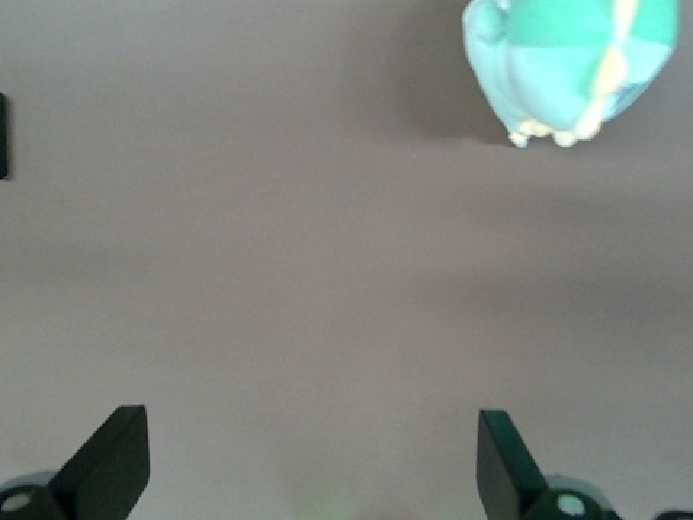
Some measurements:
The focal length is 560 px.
what correction lines the end effector up with the plush near (570, 45)? horizontal and vertical
(a) 0.146 meters left, then 0.145 meters down
(b) 0.146 meters right, then 0.145 meters up
(c) 0.146 meters left, then 0.145 meters up
(d) 0.146 meters right, then 0.145 meters down
Answer: b
How far ahead of your fingertips is the plush near (570, 45), counting only the way the gripper faces?
(a) 0.199 meters
(b) 0.117 meters
(c) 0.337 meters
Answer: a
